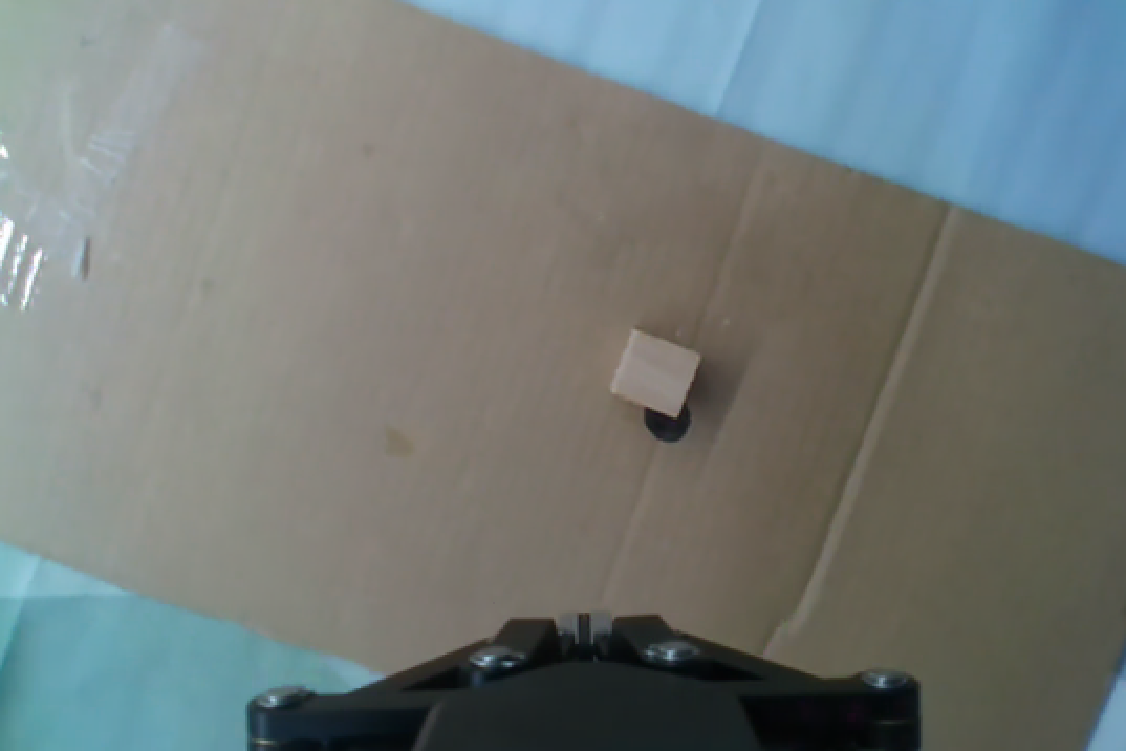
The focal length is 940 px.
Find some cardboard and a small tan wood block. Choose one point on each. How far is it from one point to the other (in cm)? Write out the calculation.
Cardboard: pixel (365, 221), depth: about 42.0 cm
Small tan wood block: pixel (659, 366), depth: about 39.6 cm
Difference across the image: about 14.4 cm
Depth difference = 42.0 - 39.6 = 2.4 cm
Total distance = sqrt(difference across the image^2 + depth difference^2) = sqrt(14.4^2 + 2.4^2) = 14.6 cm
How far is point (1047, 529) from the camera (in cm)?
43.0
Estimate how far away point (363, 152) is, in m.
0.42
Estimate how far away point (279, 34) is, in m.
0.41
